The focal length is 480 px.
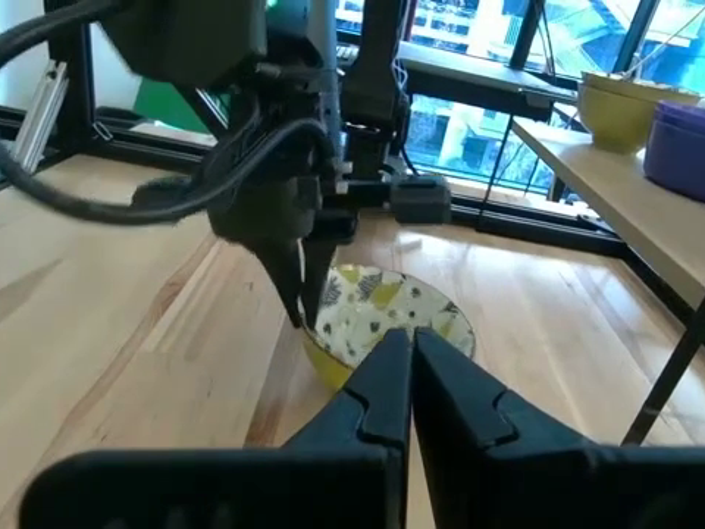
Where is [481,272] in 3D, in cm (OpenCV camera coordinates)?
(13.9, 0.9, 51.3)

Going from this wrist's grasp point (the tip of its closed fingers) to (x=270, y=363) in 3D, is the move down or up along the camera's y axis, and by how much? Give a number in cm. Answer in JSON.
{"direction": "down", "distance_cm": 5.1}

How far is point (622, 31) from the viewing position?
2.75m

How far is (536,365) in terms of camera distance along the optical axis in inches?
15.16

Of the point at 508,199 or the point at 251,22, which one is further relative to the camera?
the point at 508,199

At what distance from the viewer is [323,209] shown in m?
0.28

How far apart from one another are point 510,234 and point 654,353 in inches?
9.21

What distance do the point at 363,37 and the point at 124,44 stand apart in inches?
15.33

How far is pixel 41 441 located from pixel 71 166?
41.0 cm

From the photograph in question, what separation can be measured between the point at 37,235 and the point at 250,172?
312 millimetres

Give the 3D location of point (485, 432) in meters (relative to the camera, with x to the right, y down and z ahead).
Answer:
(0.017, 0.022, 0.060)

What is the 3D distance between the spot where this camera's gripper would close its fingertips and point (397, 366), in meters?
0.03

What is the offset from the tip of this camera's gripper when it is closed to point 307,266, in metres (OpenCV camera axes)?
(-0.041, -0.017, 0.183)

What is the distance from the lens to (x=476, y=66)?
1124 mm

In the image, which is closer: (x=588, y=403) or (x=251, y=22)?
(x=251, y=22)

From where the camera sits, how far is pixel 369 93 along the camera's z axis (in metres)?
0.54

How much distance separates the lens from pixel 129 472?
35mm

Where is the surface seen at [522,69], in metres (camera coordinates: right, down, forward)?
(0.465, -0.533, 1.287)

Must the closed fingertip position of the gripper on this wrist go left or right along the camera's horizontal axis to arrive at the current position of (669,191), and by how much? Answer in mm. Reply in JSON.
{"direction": "right", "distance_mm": 237}

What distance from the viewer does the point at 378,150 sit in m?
0.59

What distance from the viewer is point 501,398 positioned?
0.07 metres

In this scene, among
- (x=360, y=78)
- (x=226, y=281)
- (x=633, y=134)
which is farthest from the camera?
(x=360, y=78)

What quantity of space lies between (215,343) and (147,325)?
2.00 inches

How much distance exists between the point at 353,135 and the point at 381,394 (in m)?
0.55

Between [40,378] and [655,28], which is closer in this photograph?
[40,378]

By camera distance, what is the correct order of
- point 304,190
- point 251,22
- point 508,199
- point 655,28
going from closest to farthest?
point 251,22 → point 304,190 → point 508,199 → point 655,28

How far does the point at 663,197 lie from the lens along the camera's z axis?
13.76 inches
